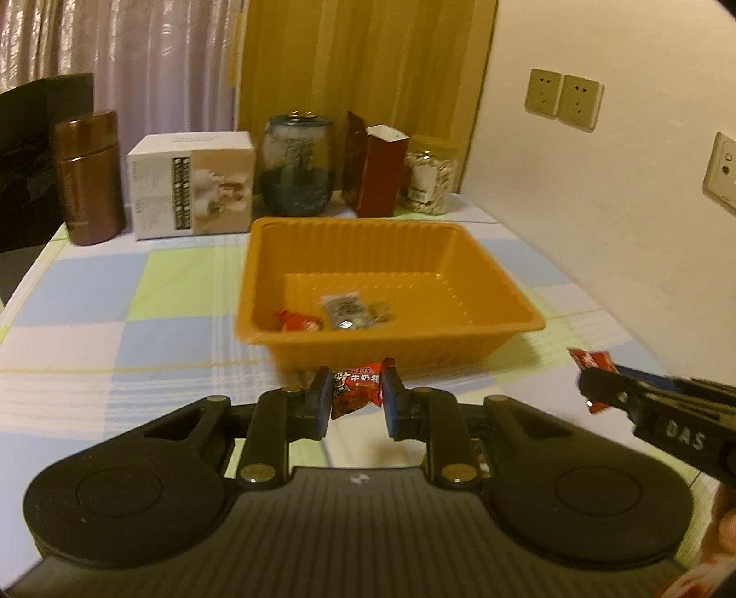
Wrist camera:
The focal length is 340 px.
Prompt: How far does the camera sit from the spot at pixel <607, 53>? Reply in plain English.
Response: About 33.5 centimeters from the camera.

Prompt: Any idea how far the checked tablecloth at pixel <138, 295> is from the spot at pixel <500, 273>? Reply in plain English.
Response: Around 40.8 centimeters, point to point.

Prompt: Do you think the mustard curtain at pixel <359, 60> or the checked tablecloth at pixel <138, 295> is closer to the camera? Reply in plain English.
Response: The checked tablecloth is closest.

